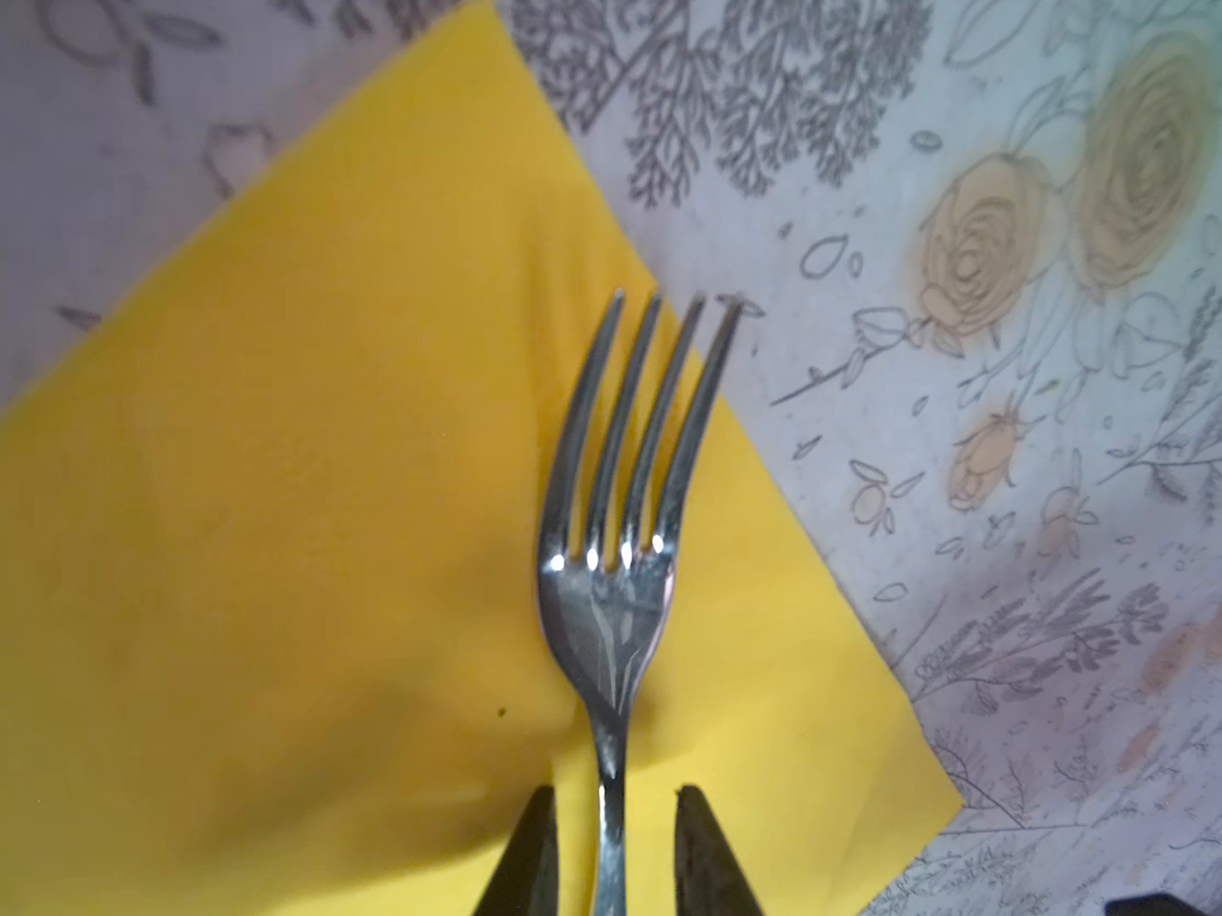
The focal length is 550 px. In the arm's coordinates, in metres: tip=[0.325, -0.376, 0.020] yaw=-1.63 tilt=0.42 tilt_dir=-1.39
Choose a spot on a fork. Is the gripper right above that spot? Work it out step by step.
Fork: at (601, 606)
Going straight down, the gripper lands at: (606, 801)
Gap right in the image ~ 0.000 m
Gap up in the image ~ 0.036 m
Image right, in the arm's axes = (cos(yaw), sin(yaw)) = (cos(-1.63), sin(-1.63)) = (-0.059, -0.998)
Image up, in the arm's axes = (-sin(yaw), cos(yaw)) = (0.998, -0.059)
Move = gap right * image right + gap up * image up = 0.000 * (-0.059, -0.998) + 0.036 * (0.998, -0.059) = (0.036, -0.002) m
Target = tip + move = (0.325, -0.376) + (0.036, -0.002) = (0.361, -0.378) m
Length of the move = sqrt(0.036**2 + (-0.002)**2) = 0.036 m
Lined up (within 0.02 m)? 0.036 >= 0.02, so no
